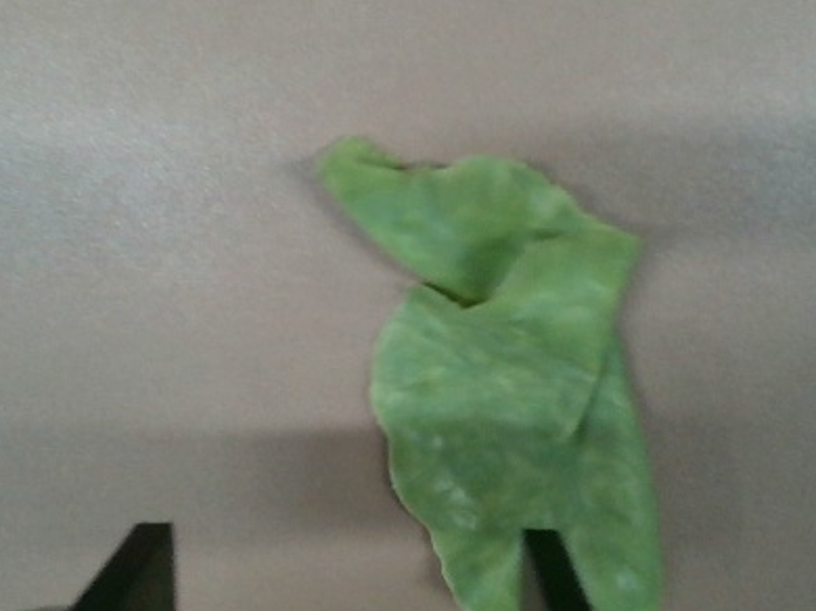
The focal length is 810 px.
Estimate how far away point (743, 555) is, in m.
0.22
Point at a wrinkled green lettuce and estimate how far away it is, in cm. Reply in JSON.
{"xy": [505, 411], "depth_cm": 21.6}
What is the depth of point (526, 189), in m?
0.21
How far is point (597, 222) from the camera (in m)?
0.21
